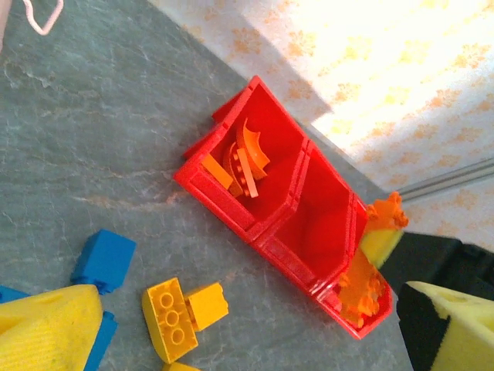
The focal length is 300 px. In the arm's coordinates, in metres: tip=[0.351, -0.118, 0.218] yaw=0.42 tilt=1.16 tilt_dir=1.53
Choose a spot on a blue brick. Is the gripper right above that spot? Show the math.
Blue brick: pixel (103, 262)
Where the gripper would land: (49, 332)
Error right in the picture: about 0.015 m
Error up in the picture: about 0.049 m
Picture right, in the arm's axes = (cos(yaw), sin(yaw)) = (cos(0.42), sin(0.42)) = (0.913, 0.408)
Picture up, in the arm's axes = (-sin(yaw), cos(yaw)) = (-0.408, 0.913)
Move = error right * picture right + error up * picture up = 0.015 * (0.913, 0.408) + 0.049 * (-0.408, 0.913) = (-0.006, 0.051) m
Goal = tip + move = (0.351, -0.118) + (-0.006, 0.051) = (0.345, -0.067) m
Length of the move = sqrt((-0.006)^2 + 0.051^2) = 0.051 m
Lined up (within 0.02 m)? 0.051 >= 0.02, so no
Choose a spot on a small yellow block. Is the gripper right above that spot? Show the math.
Small yellow block: pixel (206, 303)
Where the gripper would land: (49, 332)
Error right in the picture: about 0.117 m
Error up in the picture: about 0.029 m
Picture right, in the arm's axes = (cos(yaw), sin(yaw)) = (cos(0.42), sin(0.42)) = (0.913, 0.408)
Picture up, in the arm's axes = (-sin(yaw), cos(yaw)) = (-0.408, 0.913)
Move = error right * picture right + error up * picture up = 0.117 * (0.913, 0.408) + 0.029 * (-0.408, 0.913) = (0.095, 0.074) m
Goal = tip + move = (0.351, -0.118) + (0.095, 0.074) = (0.446, -0.044) m
Length of the move = sqrt(0.095^2 + 0.074^2) = 0.120 m
Lined up (within 0.02 m)? 0.120 >= 0.02, so no
